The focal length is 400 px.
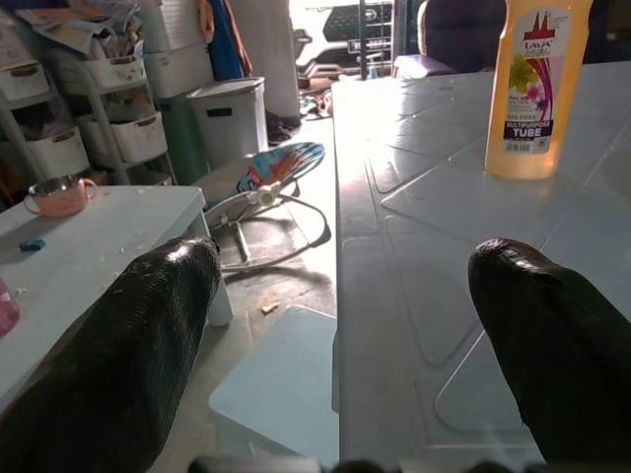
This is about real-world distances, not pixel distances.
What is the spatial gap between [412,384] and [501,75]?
24.6 cm

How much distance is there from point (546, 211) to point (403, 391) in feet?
0.605

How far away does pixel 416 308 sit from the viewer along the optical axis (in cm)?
19.2

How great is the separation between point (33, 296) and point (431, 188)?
2.343ft

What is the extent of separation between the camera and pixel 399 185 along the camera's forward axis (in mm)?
322

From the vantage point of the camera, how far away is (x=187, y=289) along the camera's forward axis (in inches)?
3.23

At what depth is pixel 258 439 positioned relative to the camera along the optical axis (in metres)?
0.619

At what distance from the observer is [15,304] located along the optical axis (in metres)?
0.637

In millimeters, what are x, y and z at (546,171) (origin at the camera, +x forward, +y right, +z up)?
(310, 176, 50)

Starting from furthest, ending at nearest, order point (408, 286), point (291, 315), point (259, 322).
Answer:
point (259, 322)
point (291, 315)
point (408, 286)

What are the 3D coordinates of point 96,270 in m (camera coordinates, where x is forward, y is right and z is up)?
(0.756, -0.421, -0.064)

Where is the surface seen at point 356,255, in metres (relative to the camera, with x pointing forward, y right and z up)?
(0.236, 0.022, -0.011)

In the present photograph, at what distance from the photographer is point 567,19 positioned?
25.7 centimetres

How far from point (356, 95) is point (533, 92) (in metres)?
0.397

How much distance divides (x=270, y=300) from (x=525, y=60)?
1.138 meters

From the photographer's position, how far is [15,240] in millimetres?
887

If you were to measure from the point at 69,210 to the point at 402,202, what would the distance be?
93.9 centimetres

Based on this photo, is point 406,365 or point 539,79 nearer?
point 406,365

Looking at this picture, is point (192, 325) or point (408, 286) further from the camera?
point (408, 286)

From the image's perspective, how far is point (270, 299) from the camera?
132.6 cm

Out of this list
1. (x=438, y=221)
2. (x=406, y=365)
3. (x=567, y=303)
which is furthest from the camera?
(x=438, y=221)

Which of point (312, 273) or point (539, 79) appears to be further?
point (312, 273)

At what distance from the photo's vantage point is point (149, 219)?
914 millimetres
